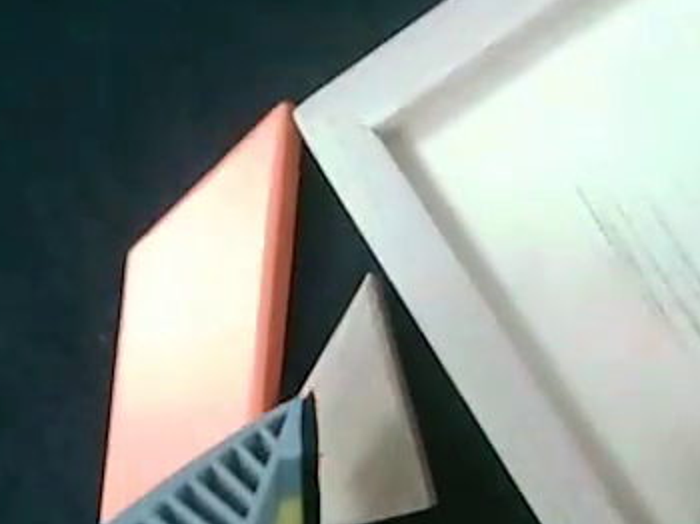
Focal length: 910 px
Which lies at a shorter distance from the camera: pixel 11,197 or pixel 655,199? Pretty sure it's pixel 655,199.
How far off is the tan triangle at 363,423 from whoever took this picture, in centimetres? Maybe 12.9 centimetres.
Please determine how far apart pixel 81,291 and the tan triangle at 363,423 are. Use centimetres. It comes to 5.7 centimetres.
